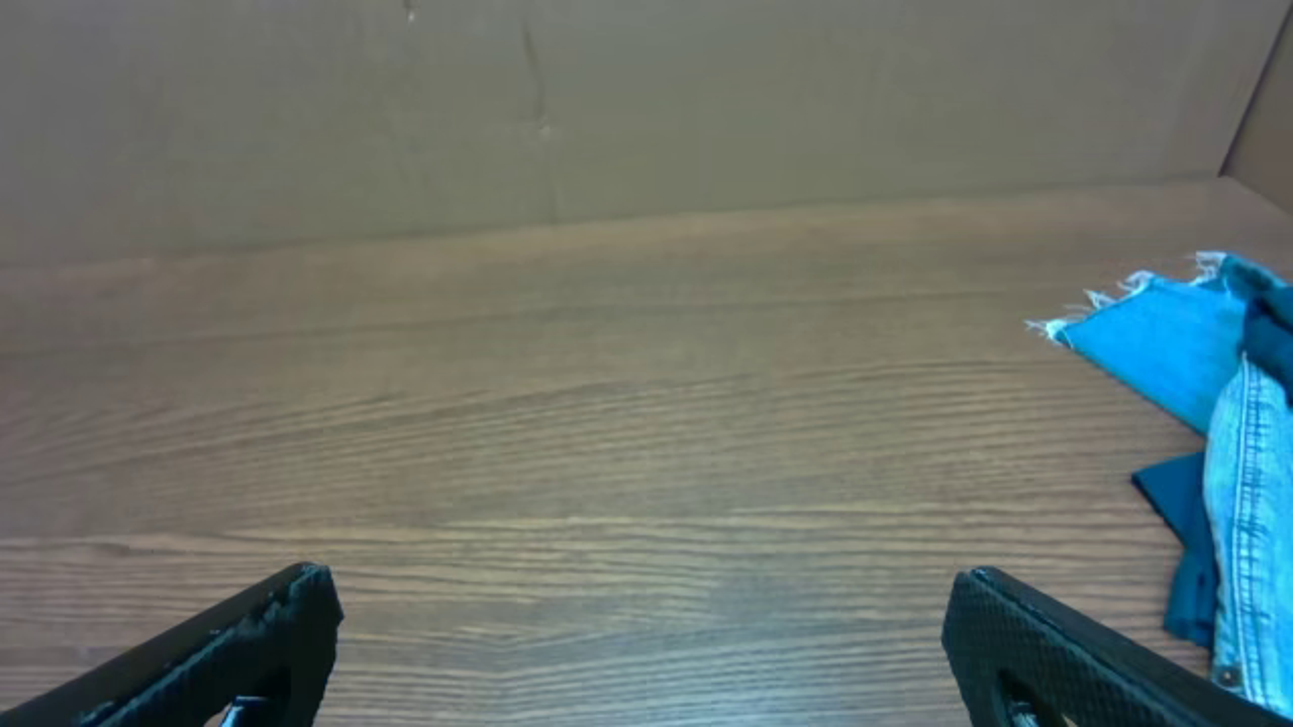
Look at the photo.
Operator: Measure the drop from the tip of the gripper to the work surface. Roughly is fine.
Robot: I'd estimate 9 in.
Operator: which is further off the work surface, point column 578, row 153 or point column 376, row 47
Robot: It's point column 376, row 47.
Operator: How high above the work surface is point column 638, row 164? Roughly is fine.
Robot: Its height is 2 in.
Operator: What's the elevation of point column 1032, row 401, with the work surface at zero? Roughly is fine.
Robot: Its height is 0 in.
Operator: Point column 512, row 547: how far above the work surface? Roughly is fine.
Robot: Its height is 0 in.
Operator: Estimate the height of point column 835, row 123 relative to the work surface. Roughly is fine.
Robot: It's 3 in up.
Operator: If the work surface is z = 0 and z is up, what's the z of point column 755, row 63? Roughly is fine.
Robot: It's 6 in up.
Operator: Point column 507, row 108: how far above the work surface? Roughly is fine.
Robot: It's 5 in up.
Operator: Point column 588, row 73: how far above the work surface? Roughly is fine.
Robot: It's 6 in up.
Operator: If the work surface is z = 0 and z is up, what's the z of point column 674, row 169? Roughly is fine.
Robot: Its height is 2 in.
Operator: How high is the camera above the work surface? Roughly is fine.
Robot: The camera is at 13 in.
